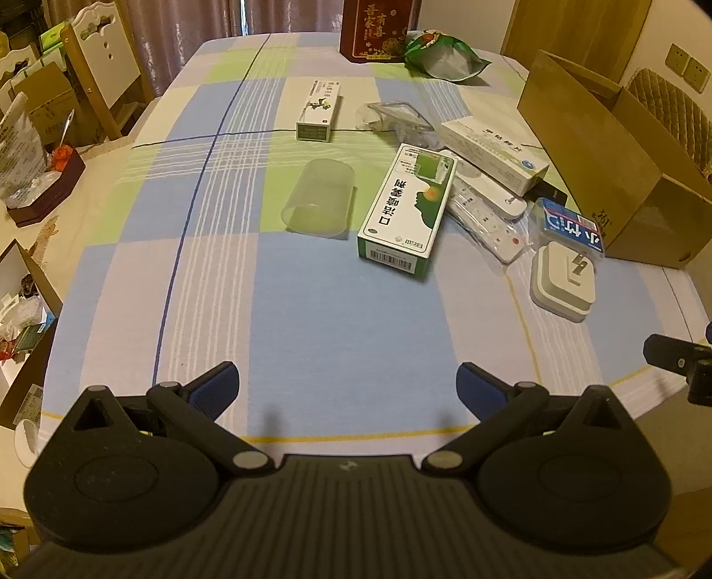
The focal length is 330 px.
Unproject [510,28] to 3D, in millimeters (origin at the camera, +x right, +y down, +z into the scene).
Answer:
(411, -647, 576)

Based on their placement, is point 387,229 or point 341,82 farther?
point 341,82

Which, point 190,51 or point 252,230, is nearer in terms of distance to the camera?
point 252,230

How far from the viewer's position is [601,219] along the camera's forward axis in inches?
11.17

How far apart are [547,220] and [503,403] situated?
0.239m

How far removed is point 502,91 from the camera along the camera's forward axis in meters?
0.487

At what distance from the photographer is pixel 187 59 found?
1.153 metres

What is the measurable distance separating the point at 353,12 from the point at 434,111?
0.226m

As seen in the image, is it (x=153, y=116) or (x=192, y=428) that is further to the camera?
(x=153, y=116)

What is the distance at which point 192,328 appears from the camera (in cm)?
21.8

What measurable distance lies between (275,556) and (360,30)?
1.972ft

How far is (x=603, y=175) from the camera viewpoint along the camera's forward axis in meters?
0.272

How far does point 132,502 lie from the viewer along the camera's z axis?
40 mm

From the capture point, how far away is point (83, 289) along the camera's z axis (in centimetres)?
22.4

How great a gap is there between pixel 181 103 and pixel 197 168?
183 mm

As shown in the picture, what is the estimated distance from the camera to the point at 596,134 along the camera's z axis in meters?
0.271

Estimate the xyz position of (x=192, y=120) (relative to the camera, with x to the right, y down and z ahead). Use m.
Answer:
(-0.207, -0.217, 0.366)
